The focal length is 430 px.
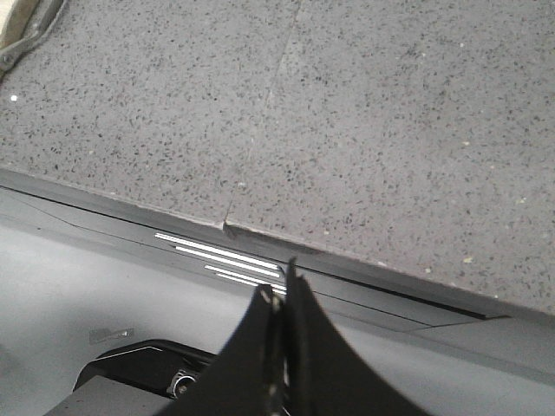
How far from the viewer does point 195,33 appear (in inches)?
12.06

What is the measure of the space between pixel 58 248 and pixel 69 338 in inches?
8.94

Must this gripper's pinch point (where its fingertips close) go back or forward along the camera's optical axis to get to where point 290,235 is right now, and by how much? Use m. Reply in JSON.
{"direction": "forward", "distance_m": 0.138}

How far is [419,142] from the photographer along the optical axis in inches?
10.43

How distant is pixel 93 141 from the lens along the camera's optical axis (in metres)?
0.287

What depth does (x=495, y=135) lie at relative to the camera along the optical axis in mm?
262

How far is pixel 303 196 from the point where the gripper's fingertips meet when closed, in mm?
149

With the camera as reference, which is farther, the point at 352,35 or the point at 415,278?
the point at 352,35

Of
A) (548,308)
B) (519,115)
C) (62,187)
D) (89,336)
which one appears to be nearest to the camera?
(548,308)

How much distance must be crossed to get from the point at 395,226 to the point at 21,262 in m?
1.130

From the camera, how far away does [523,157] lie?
255mm

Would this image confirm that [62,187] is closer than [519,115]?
No

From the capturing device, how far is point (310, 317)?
0.300 feet

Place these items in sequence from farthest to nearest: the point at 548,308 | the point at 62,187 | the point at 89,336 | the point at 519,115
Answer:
the point at 89,336 → the point at 62,187 → the point at 519,115 → the point at 548,308

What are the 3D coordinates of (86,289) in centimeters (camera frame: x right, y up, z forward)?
(-46.7, -22.8, 106.6)

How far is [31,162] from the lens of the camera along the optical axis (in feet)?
0.942

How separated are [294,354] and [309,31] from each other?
0.845 ft

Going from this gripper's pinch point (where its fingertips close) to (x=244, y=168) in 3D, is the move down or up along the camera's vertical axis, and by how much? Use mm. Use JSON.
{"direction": "up", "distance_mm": 51}

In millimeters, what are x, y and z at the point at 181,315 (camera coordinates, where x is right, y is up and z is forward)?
(-223, -280, 1025)

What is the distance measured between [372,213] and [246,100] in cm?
11.1

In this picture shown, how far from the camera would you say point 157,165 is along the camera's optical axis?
0.909 feet

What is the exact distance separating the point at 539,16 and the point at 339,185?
17.8cm

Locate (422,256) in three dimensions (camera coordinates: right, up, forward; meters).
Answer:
(0.084, -0.033, 0.243)

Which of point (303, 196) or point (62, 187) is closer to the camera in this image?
point (303, 196)

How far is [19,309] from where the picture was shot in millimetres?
1073

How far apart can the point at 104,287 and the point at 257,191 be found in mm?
924

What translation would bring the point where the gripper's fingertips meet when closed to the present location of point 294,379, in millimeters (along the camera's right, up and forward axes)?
(1, -6, -27)
